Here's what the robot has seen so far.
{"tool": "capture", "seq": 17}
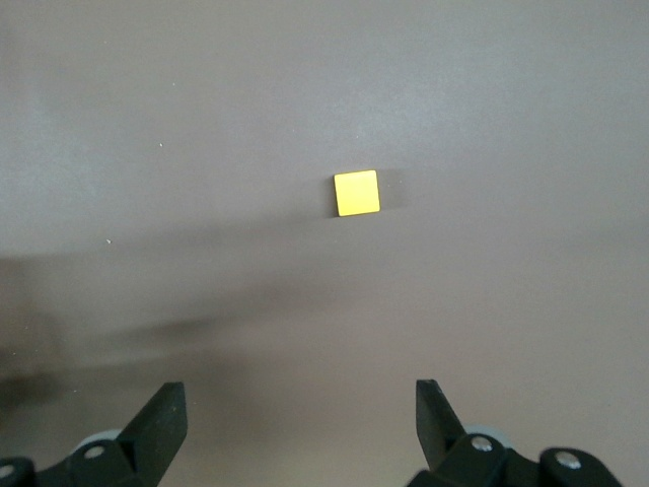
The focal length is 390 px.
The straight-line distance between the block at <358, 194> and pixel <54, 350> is 50 cm.
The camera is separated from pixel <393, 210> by 52 cm.
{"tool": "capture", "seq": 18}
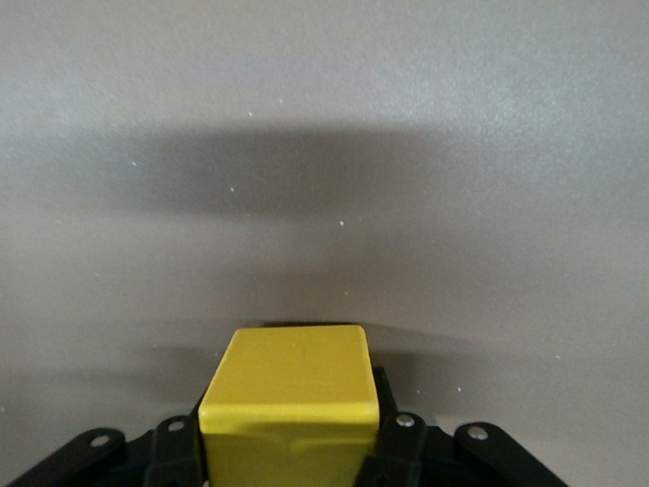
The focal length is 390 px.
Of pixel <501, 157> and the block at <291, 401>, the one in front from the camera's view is the block at <291, 401>.
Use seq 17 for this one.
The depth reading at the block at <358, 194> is 50 cm.
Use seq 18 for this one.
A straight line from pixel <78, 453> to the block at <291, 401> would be 6 cm long.
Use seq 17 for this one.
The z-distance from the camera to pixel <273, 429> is 59 cm.
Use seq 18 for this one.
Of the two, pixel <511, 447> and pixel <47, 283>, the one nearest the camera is pixel <511, 447>.
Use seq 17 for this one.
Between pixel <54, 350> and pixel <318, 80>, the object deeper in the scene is pixel <54, 350>.
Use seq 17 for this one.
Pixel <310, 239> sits 53 cm from the camera.
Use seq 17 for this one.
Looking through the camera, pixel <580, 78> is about 49 cm away.
